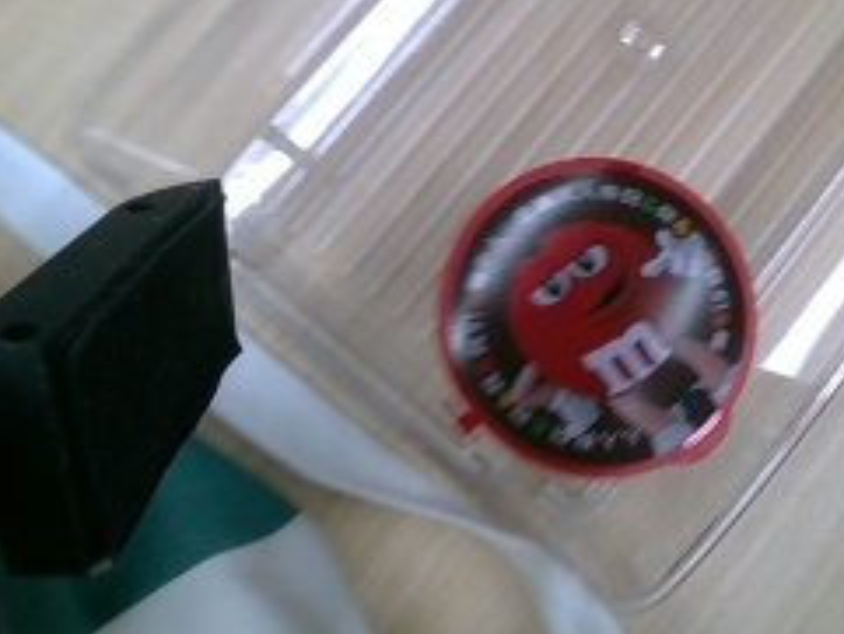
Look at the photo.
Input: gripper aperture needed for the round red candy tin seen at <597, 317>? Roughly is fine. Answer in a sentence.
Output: The round red candy tin seen at <597, 317> is roughly 6 centimetres across.
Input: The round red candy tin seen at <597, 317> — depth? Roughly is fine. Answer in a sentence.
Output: The camera sees the round red candy tin seen at <597, 317> at a depth of 15 centimetres.
